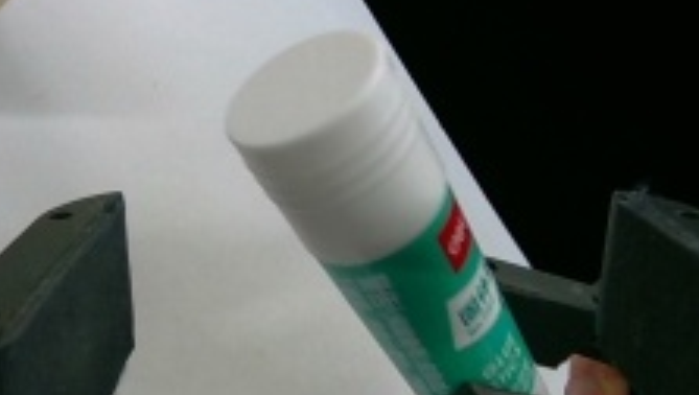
The z-distance from the camera to the white cap at column 324, row 117 is 9.1 cm.
Judging by eye, point column 365, row 362 is 29.3 cm from the camera.
Measured in 3D, the distance from the white cap at column 324, row 117 to point column 365, row 362 is 21.8 cm.
The depth at point column 305, row 371 is 25.9 cm.
